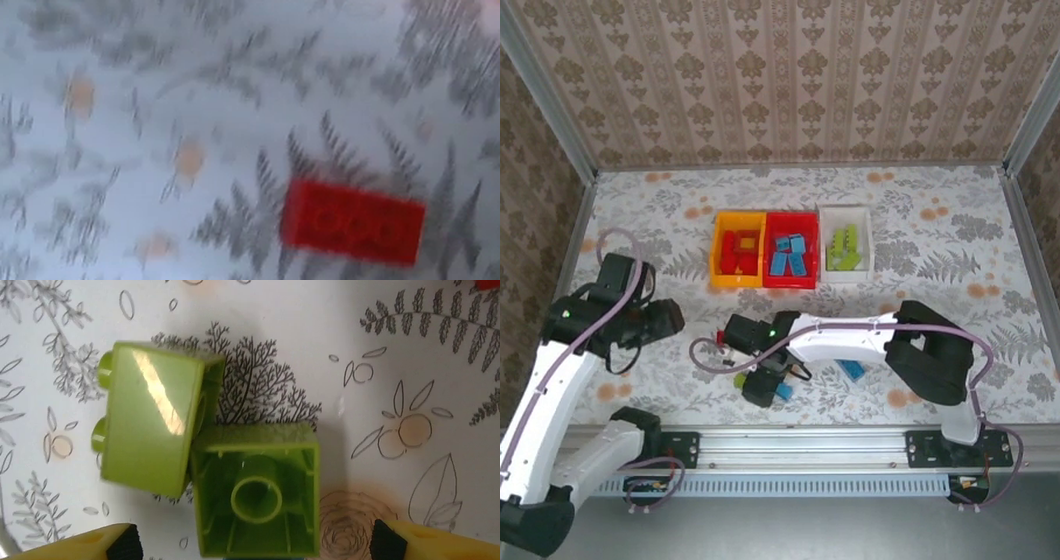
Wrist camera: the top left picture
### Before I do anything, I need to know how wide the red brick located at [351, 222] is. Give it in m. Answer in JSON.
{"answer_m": 0.033}

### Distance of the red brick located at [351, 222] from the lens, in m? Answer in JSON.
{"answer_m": 0.276}

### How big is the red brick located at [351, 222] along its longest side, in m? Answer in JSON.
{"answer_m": 0.068}

